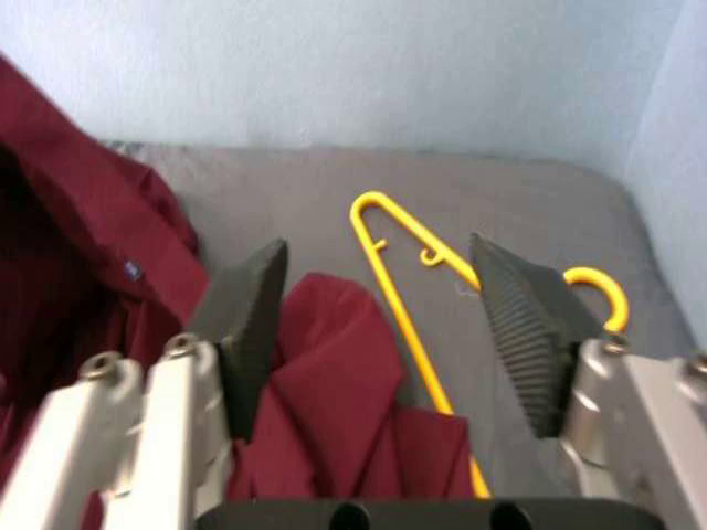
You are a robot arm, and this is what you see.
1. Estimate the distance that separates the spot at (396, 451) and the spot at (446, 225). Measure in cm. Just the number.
22.0
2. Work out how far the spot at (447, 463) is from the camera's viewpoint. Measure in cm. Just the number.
27.4
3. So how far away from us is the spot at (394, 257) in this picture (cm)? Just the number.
40.2
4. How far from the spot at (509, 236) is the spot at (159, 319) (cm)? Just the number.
37.2
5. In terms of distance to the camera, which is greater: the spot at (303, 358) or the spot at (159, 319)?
spot at (159, 319)
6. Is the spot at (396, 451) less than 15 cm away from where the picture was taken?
No
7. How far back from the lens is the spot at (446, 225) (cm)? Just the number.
42.2
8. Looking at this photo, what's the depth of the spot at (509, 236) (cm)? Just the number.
40.0
